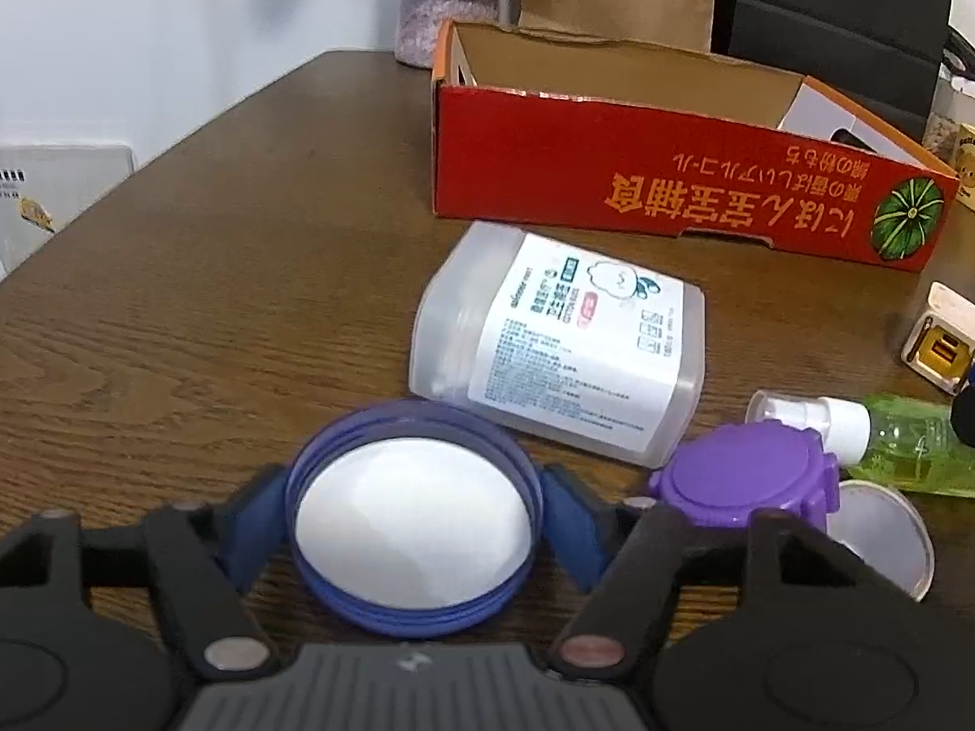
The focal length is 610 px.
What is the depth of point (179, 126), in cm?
80.5
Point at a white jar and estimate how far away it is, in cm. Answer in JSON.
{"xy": [582, 348], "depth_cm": 15.8}
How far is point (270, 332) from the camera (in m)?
0.228
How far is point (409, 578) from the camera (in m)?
0.132
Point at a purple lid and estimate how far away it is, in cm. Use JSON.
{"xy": [740, 469], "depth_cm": 13.8}
